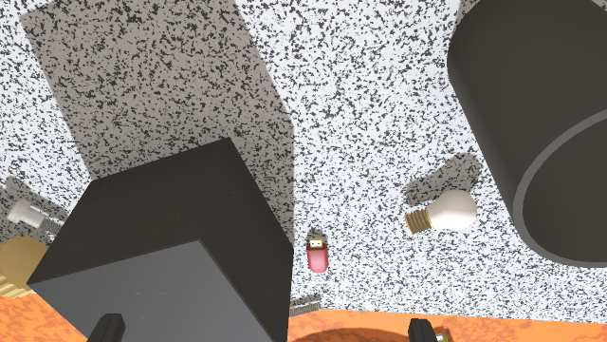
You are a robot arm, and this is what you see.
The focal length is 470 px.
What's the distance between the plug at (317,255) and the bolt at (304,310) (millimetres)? 61 millimetres
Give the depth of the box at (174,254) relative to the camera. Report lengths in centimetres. 21.0 centimetres
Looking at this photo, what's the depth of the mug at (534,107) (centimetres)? 14.9 centimetres
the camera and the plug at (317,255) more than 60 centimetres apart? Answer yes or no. no
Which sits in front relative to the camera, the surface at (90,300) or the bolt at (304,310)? the surface at (90,300)
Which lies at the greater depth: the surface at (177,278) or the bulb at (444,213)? the bulb at (444,213)
